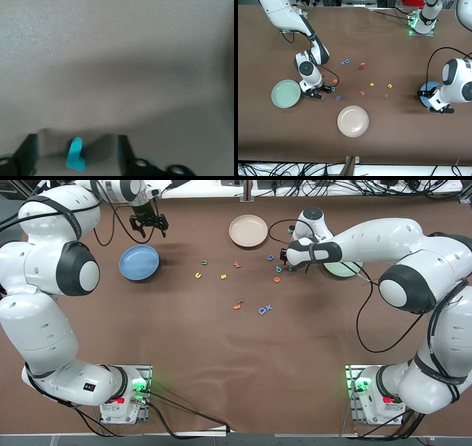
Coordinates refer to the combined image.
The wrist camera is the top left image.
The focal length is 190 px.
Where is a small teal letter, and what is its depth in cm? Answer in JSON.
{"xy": [75, 155], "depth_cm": 15.7}
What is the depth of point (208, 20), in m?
0.15
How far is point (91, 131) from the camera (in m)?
0.16
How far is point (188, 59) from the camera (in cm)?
15.3
